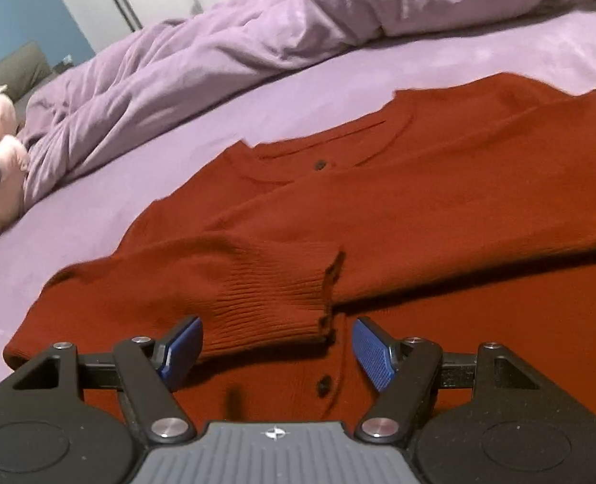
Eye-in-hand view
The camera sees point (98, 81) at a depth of 29.7 in.
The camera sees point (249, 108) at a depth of 19.3 in.
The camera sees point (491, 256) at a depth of 6.3 in.
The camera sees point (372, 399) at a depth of 5.6 in.
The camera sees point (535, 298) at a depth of 5.6 in.
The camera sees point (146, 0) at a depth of 67.1 in.
